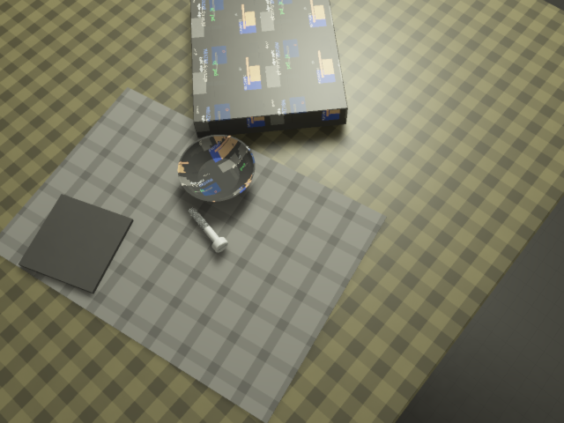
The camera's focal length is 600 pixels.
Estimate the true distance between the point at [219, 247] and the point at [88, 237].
13.6 cm
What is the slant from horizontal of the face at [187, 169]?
47 degrees
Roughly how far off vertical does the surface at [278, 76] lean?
90 degrees
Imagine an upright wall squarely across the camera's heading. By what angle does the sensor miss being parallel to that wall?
63 degrees
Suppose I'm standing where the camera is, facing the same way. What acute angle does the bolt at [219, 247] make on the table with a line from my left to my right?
52 degrees
